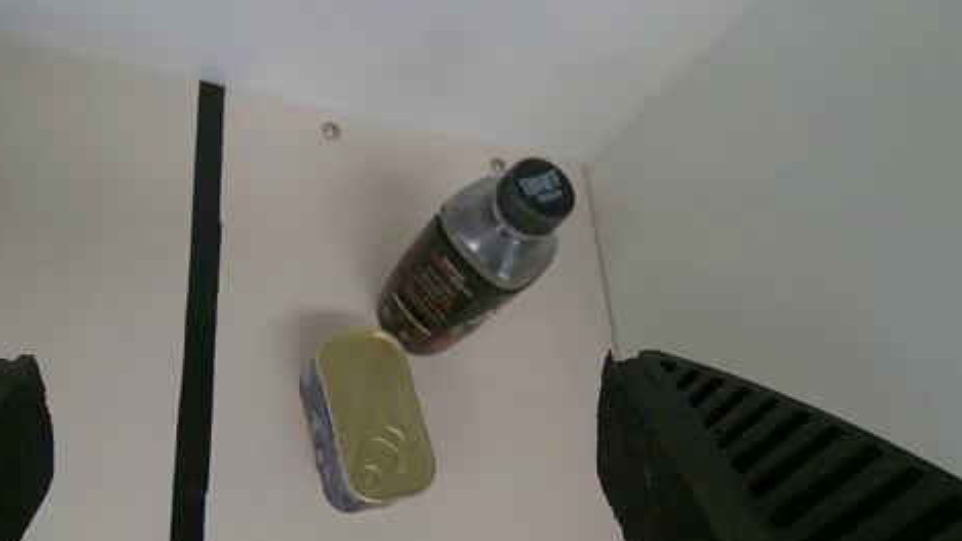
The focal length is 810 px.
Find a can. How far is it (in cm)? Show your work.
Position in the image: (374, 460)
Edges: (341, 335), (386, 505)
Size in the image = √((386 - 341)² + (505 - 335)²) = 176 px
Real size ≈ 10.1 cm
Depth = focal length · real size / size in the image = 810 · 10.1 / 176 = 46.5 cm
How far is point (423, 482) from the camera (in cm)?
45.6
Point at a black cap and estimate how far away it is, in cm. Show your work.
Position in the image: (534, 193)
Edges: (507, 171), (559, 223)
Size in the image = √((559 - 507)² + (223 - 171)²) = 74 px
Real size ≈ 3.8 cm
Depth = focal length · real size / size in the image = 810 · 3.8 / 74 = 41.6 cm
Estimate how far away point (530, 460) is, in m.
0.546
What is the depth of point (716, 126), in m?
0.543
